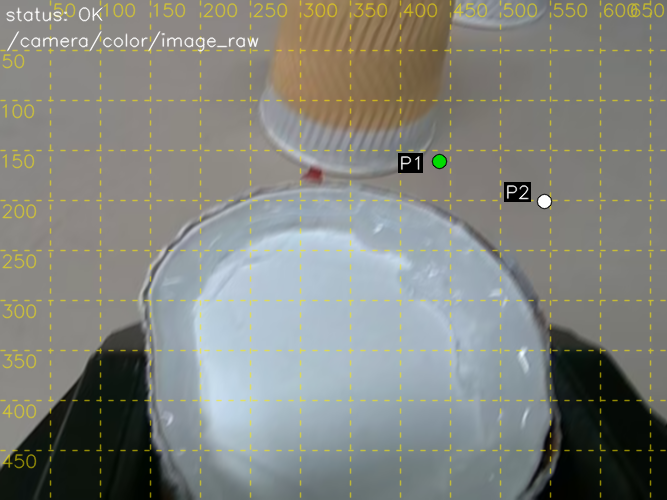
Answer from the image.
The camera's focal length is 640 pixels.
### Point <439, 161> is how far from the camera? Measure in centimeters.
24.7 cm

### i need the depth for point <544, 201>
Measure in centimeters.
23.8 cm

